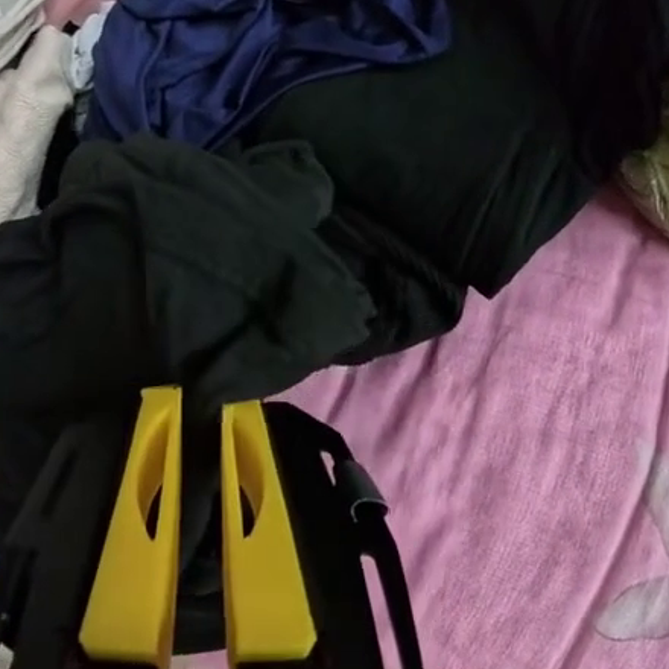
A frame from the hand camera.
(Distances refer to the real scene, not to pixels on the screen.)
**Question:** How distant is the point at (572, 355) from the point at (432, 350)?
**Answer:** 8.7 cm

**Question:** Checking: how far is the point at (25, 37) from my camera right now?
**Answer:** 35.9 cm

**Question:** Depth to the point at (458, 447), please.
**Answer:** 25.1 cm

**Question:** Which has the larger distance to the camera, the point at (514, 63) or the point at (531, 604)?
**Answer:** the point at (514, 63)

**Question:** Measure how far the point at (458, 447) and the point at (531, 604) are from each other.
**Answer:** 10.2 cm

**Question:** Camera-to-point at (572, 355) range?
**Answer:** 24.5 cm

